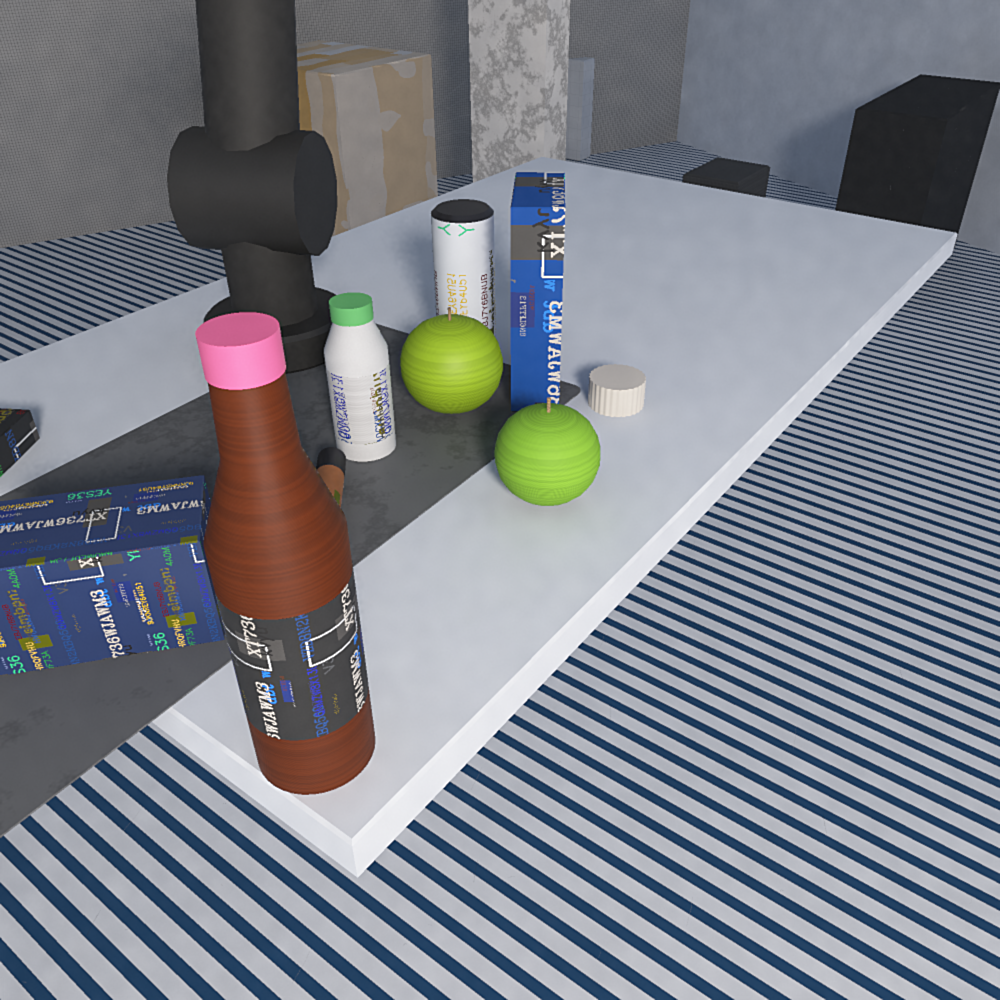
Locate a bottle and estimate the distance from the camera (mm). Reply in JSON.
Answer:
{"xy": [359, 380], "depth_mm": 644}

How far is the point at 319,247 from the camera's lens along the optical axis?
2.550ft

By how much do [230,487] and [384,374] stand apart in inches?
12.38

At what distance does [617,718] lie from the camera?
50.24 inches

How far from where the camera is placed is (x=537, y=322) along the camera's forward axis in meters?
0.70

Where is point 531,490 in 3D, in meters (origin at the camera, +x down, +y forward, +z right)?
(-0.006, 0.604, 0.021)

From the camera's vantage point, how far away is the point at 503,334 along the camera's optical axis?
0.87 m

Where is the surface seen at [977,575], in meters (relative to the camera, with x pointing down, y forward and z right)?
(0.127, 1.524, 0.805)

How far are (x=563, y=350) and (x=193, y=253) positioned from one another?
7.632ft

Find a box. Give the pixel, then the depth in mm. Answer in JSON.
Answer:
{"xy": [536, 286], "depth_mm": 679}

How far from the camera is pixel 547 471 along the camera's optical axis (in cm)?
59.3

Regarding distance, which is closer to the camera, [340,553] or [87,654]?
[340,553]

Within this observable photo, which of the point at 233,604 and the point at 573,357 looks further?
the point at 573,357

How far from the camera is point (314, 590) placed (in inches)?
14.67

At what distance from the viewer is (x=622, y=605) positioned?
147.0cm

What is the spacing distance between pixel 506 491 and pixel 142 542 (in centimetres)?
25.9

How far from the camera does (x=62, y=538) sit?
487 mm

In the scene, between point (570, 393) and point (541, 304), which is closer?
point (541, 304)

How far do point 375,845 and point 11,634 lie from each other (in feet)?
0.76
